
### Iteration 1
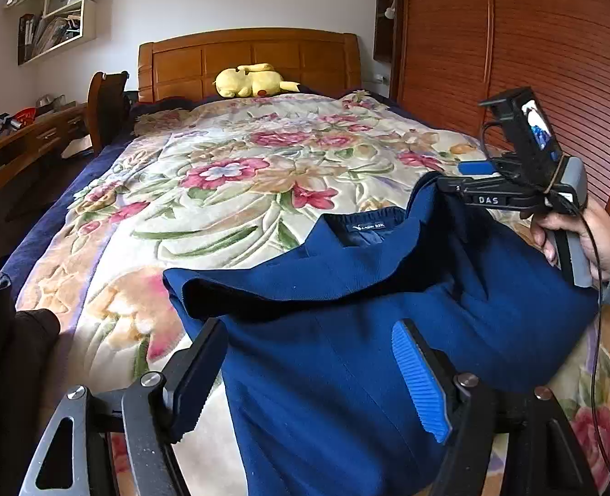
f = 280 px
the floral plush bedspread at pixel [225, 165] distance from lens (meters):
0.630
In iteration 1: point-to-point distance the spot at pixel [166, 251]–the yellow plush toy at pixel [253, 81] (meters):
1.281
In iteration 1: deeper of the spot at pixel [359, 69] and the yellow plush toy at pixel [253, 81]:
spot at pixel [359, 69]

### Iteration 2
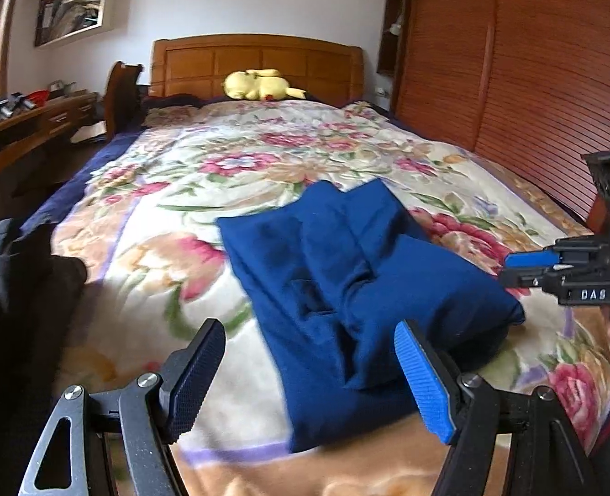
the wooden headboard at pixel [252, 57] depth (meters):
1.414
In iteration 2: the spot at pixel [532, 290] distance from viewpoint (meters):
0.311
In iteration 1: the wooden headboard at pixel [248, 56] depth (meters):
1.349
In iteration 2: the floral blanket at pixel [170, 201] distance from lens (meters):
0.461
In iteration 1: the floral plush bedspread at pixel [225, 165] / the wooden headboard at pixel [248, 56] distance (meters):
1.183
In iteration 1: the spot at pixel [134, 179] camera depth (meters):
0.586
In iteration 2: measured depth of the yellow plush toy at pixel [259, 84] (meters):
1.360
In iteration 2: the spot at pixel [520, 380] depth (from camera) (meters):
0.194
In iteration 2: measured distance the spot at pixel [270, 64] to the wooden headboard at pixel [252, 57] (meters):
0.122
